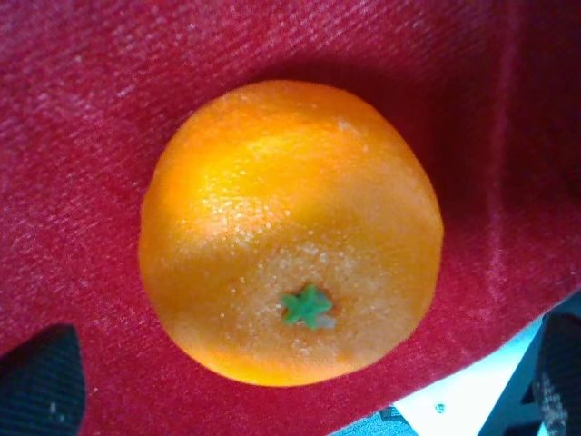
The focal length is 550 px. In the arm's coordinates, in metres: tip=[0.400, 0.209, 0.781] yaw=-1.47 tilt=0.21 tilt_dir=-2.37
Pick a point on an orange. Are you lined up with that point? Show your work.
Orange: at (291, 236)
Spot straight below the gripper: (310, 355)
Error right in the picture ≈ -0.004 m
Error up in the picture ≈ 0.032 m
Picture right, in the arm's axes = (cos(yaw), sin(yaw)) = (cos(-1.47), sin(-1.47)) = (0.101, -0.995)
Picture up, in the arm's axes = (-sin(yaw), cos(yaw)) = (0.995, 0.101)
Move = error right × picture right + error up × picture up = -0.004 × (0.101, -0.995) + 0.032 × (0.995, 0.101) = (0.031, 0.007) m
New position = tip + move = (0.400, 0.209) + (0.031, 0.007) = (0.431, 0.216) m
Length of the move = √(0.031² + 0.007²) = 0.032 m
Lined up (within 0.02 m)? 0.032 ≥ 0.02, so no
